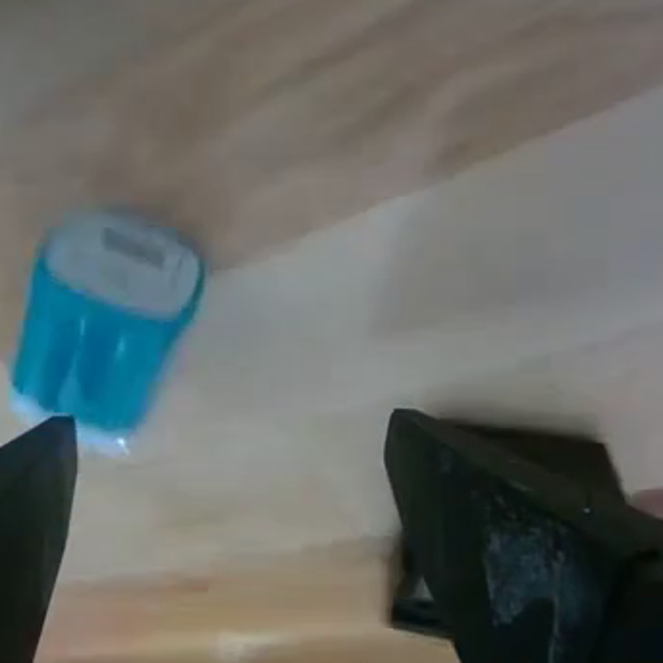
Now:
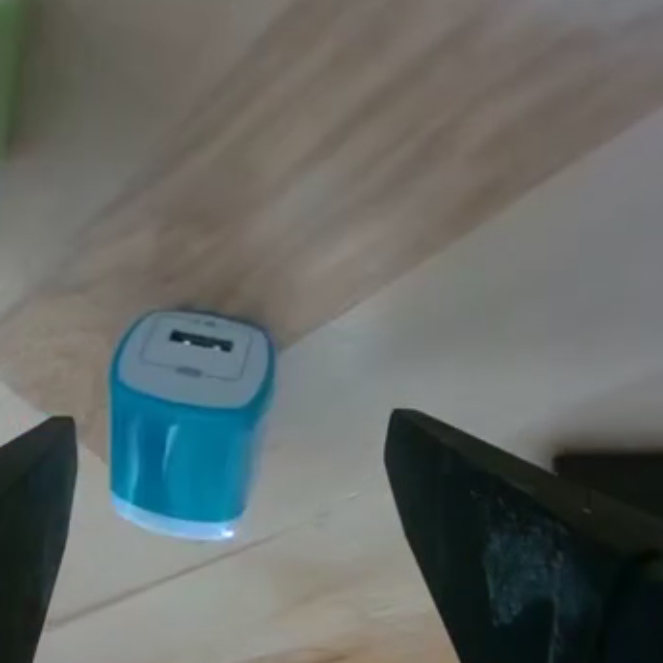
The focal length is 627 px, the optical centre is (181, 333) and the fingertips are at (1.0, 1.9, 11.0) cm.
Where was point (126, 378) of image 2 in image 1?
[53, 272]
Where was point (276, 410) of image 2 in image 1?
[193, 331]
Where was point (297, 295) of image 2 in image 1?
[235, 221]
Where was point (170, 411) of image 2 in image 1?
[92, 313]
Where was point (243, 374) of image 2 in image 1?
[171, 288]
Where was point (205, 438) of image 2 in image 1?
[122, 346]
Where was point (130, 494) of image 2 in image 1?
[29, 389]
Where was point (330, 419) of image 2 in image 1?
[240, 351]
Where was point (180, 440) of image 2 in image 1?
[96, 343]
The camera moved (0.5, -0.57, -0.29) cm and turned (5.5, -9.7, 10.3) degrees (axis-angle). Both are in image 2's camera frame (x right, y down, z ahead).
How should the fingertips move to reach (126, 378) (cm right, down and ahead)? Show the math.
Match in image 1: (53, 272)
Lens distortion: small
Without the rotation = (53, 272) rotated by (-5.5, 9.7, -10.3) degrees = (157, 347)
Disparity in x = 157 - 126 = 31 px
Pixels from centre = 157 - 181 = -24 px
Depth = (focal length * move right - pixels from centre * move ahead) / disparity = (627 * 0.5 - (-24) * (-0.29)) / 31 = (313.5 - 6.96) / 31 = 306.54 / 31 = 9.9 cm
Right of the camera = (x - centre x) * depth / focal length = (126 - 181) * 9.9 / 627 = -0.9 cm
Down from the camera = (y - centre y) * depth / focal length = (378 - 333) * 9.9 / 627 = 0.7 cm
From the fingertips = (right, down, depth) - fingertips = (-0.9, 0.7, 9.9) - (1.0, 1.9, 11.0) = (-1.9, -1.2, -1.1) cm
Would closing now pinch that exact spot? maybe
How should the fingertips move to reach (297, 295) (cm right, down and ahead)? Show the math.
Match in image 1: (235, 221)
Lens distortion: small
Without the rotation = (235, 221) rotated by (-5.5, 9.7, -10.3) degrees = (327, 262)
Disparity in y = 262 - 295 = -33 px
Pixels from centre = 262 - 333 = -71 px
Depth = (focal length * move down - pixels from centre * move ahead) / disparity = (627 * (-0.57) - (-71) * (-0.29)) / (-33) = (-357.39 - 20.59) / (-33) = -377.98 / (-33) = 11.5 cm
Right of the camera = (x - centre x) * depth / focal length = (297 - 181) * 11.5 / 627 = 2.1 cm
Down from the camera = (y - centre y) * depth / focal length = (295 - 333) * 11.5 / 627 = -0.7 cm
From the fingertips = (right, down, depth) - fingertips = (2.1, -0.7, 11.5) - (1.0, 1.9, 11.0) = (1.1, -2.6, 0.5) cm
Would closing now pinch that exact spot? no
